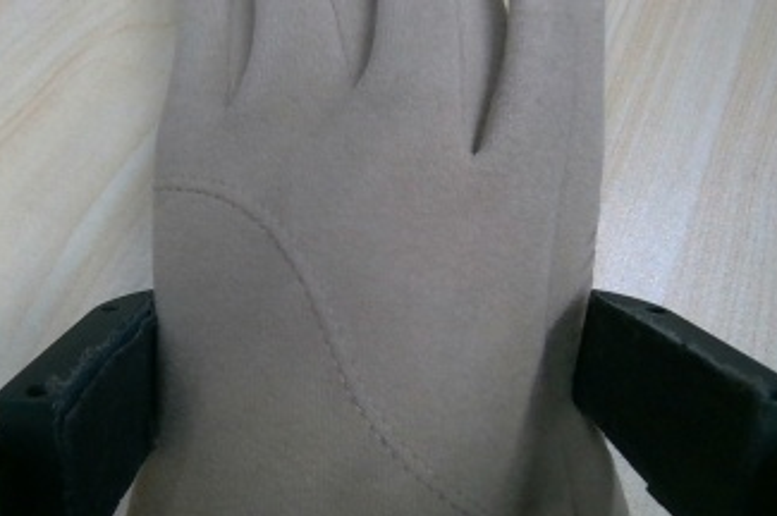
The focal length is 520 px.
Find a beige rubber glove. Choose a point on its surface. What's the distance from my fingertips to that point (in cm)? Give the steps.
Where the fingertips would meet: at (371, 321), depth ≈ 11.4 cm
Beige rubber glove: at (381, 130), depth ≈ 10.2 cm
Ahead = object depth - fingertip depth = 10.2 - 11.4 = -1.2 cm
Right of the fingertips ≈ 0.1 cm
Down from the fingertips ≈ -3.8 cm
Distance = √(ahead² + right² + down²) = √((-1.2)² + 0.1² + (-3.8)²) = 4.0 cm
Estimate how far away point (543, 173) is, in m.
0.102
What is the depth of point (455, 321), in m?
0.092
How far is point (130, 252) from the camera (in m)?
0.113
